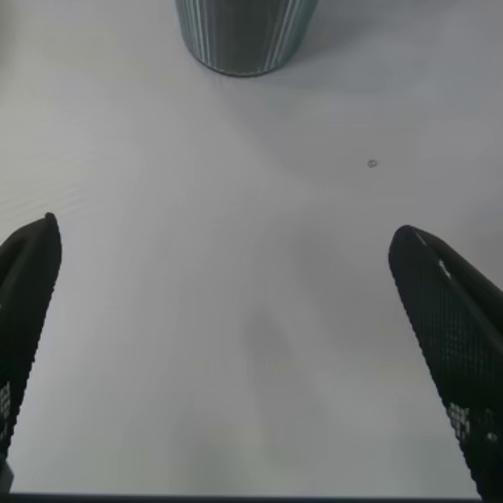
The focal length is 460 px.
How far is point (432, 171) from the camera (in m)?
0.243
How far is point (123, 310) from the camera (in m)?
0.235
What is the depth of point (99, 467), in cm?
22.1
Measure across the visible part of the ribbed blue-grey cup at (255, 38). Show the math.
Physical span ~ 6.3 cm
Edge pixels: (183, 38), (302, 38)
Span in pixels = 302 - 183 = 119 px
